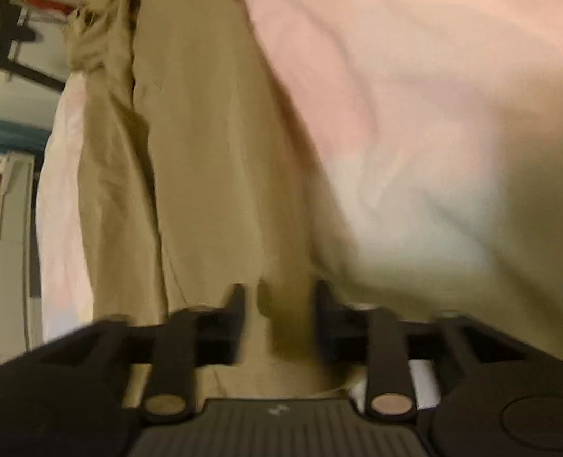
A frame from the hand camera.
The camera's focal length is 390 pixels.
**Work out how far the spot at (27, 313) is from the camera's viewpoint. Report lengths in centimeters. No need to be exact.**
Approximately 124 cm.

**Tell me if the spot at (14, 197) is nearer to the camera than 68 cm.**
No.

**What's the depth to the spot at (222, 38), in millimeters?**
Approximately 217 mm.

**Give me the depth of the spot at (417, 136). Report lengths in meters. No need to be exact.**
Approximately 0.13 m.

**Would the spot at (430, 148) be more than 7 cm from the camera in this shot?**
Yes.

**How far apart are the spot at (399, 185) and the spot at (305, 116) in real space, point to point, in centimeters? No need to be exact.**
Approximately 6 cm.

